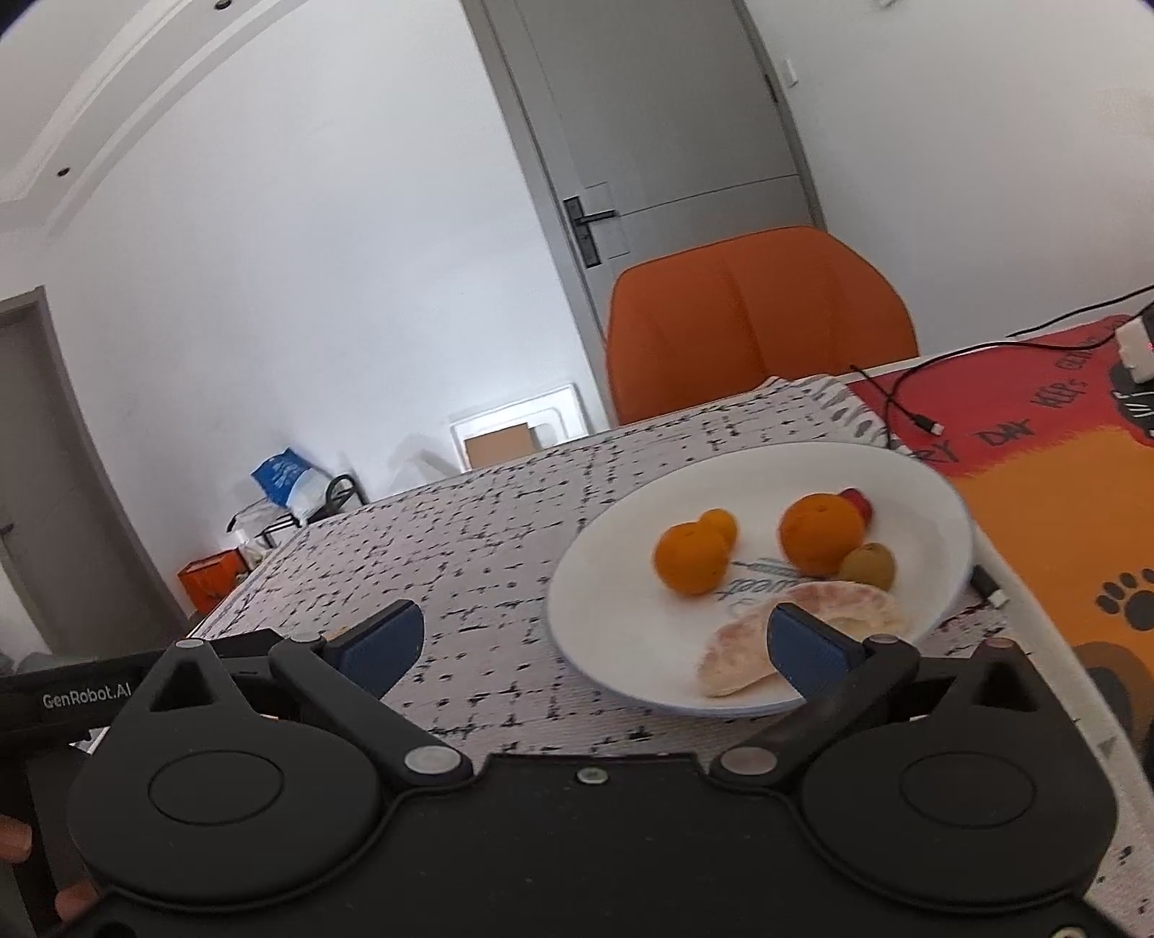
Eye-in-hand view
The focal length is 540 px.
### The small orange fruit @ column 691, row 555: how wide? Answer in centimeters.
3.7 centimeters

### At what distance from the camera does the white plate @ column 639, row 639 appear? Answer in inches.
9.8 inches

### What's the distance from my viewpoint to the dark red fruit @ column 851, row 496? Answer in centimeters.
25.7 centimeters

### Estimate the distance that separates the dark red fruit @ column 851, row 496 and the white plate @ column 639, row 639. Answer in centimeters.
13.1 centimeters

